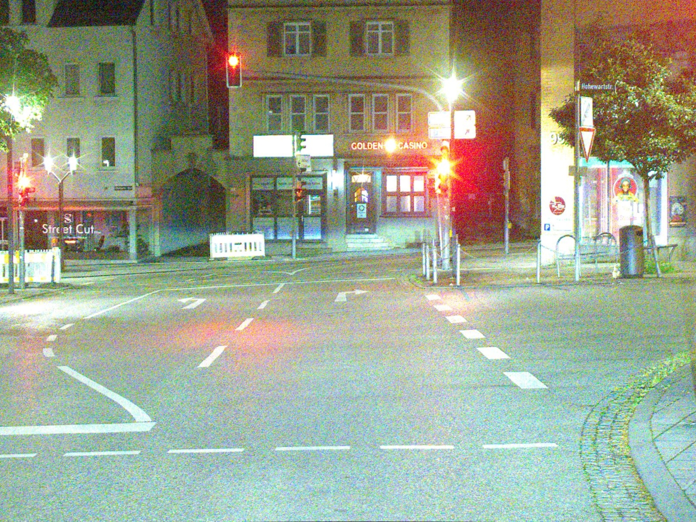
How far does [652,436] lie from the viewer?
10445 millimetres

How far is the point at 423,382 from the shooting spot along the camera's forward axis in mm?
14466

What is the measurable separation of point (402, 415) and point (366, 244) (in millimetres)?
51960

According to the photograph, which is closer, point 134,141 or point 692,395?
point 692,395

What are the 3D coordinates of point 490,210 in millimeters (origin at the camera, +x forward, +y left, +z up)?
(76589, -7331, 2560)

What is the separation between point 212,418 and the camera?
11.9 metres

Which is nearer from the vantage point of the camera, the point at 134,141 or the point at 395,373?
the point at 395,373

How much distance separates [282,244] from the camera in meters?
63.5

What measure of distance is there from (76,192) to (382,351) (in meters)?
46.4

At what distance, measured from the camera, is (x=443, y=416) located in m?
12.0

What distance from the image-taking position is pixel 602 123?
1187 inches

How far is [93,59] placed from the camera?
6249 centimetres

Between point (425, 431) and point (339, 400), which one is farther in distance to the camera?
point (339, 400)

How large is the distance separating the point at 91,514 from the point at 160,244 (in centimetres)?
5655

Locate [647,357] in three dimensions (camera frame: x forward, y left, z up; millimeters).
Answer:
(16023, -3219, -1031)

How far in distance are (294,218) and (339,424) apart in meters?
52.4

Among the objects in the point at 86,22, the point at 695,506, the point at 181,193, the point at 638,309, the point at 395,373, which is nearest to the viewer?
the point at 695,506

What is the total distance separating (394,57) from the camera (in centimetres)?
6288

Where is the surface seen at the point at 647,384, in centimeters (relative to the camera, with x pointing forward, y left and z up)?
(1365, -274, -113)

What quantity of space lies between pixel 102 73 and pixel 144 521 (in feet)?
184

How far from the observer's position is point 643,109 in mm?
32107

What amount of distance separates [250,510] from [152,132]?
182ft

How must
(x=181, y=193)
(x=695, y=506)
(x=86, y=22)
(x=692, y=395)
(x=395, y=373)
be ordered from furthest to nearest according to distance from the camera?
(x=181, y=193), (x=86, y=22), (x=395, y=373), (x=692, y=395), (x=695, y=506)
